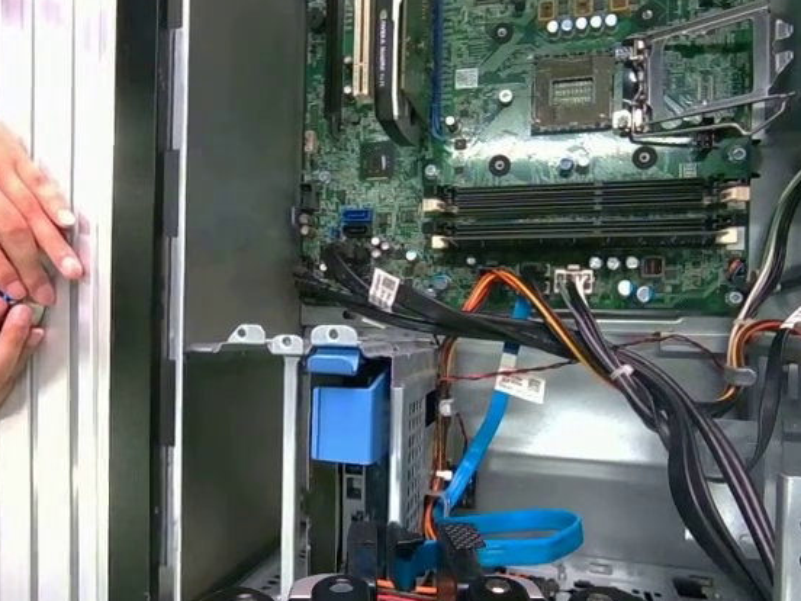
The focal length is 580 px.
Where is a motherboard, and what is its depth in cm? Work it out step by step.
Pixel: (544, 124)
Endpoints: (305, 128), (753, 143)
Size in the image = sqrt((753 - 305)^2 + (143 - 128)^2) = 448 px
Real size: about 24.7 cm
Distance = focal length * real size / size in the image = 580 * 24.7 / 448 = 32.0 cm
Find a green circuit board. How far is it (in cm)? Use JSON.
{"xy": [526, 93], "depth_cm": 32.0}
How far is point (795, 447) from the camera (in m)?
0.226
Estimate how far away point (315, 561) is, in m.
0.211
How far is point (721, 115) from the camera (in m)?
0.289
